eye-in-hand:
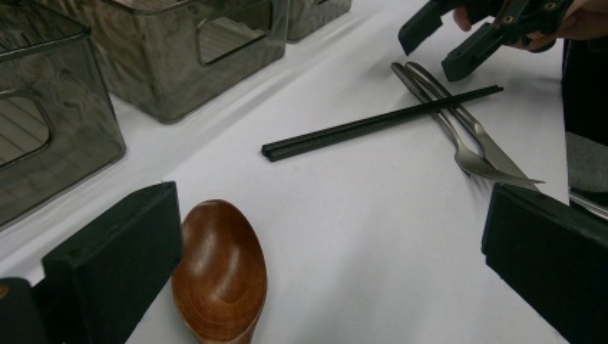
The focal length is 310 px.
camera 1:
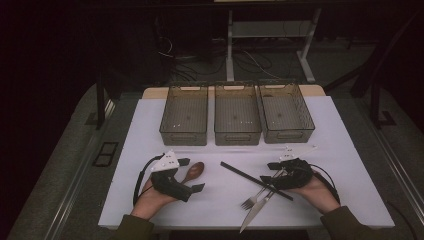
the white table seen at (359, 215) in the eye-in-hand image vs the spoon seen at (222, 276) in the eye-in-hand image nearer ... the spoon
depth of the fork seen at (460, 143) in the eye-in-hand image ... 9.6 in
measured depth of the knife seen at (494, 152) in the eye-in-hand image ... 9.4 in
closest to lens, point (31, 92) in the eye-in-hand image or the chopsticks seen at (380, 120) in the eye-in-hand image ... point (31, 92) in the eye-in-hand image
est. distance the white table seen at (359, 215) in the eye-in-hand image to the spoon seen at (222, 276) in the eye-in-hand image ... 3.5 in
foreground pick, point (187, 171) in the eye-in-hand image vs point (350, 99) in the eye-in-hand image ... point (187, 171) in the eye-in-hand image
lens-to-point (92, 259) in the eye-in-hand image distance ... 2.2 in
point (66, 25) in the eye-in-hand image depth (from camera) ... 6.0 in
